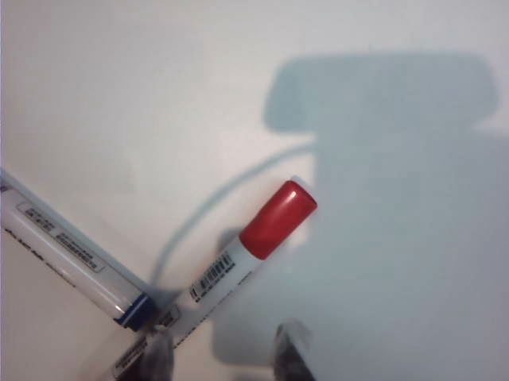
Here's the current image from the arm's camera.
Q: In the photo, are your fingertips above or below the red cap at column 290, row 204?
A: below
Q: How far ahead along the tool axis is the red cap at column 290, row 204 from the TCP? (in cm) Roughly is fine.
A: roughly 5 cm
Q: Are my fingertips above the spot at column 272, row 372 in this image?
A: yes
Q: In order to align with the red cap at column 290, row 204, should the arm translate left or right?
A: right
